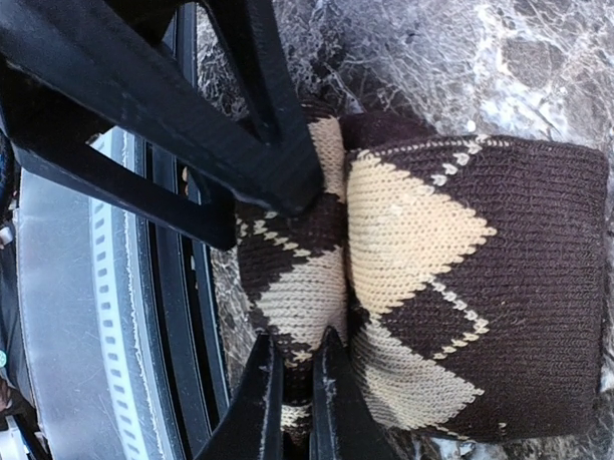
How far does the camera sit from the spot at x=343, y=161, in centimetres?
8.5cm

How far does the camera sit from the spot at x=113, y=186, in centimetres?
8.5cm

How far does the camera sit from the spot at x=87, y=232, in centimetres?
21.1cm

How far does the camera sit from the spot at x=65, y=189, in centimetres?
25.1cm

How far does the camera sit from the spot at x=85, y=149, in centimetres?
8.1cm

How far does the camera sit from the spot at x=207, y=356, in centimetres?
13.9cm

